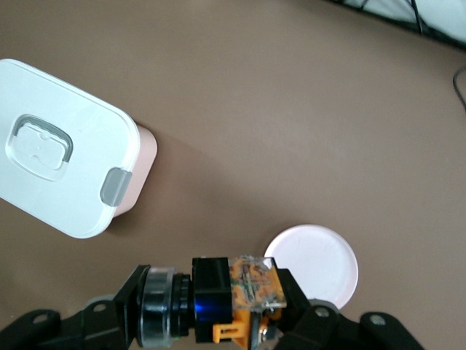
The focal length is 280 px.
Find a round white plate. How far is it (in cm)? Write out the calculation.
Position in the image: (319, 258)
Edge pixels: (286, 229), (351, 294)
Size in pixels = √((351 - 286)² + (294 - 229)²) = 92 px
Physical size ≈ 17.9 cm
Distance from the camera = focal length × physical size / size in pixels = 280 × 17.9 / 92 = 54.5 cm
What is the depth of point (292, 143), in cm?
57.0
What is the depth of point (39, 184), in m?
0.496
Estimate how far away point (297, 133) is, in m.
0.568
